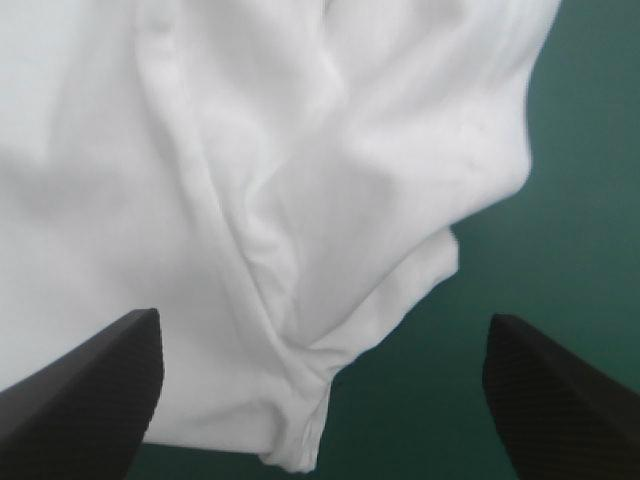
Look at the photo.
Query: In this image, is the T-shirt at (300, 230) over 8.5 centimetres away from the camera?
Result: yes
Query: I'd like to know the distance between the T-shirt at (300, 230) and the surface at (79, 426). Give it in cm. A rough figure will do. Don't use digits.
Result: eleven centimetres
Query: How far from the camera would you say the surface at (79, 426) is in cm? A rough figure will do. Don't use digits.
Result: eight centimetres
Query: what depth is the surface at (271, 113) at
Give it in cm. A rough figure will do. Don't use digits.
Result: eighteen centimetres
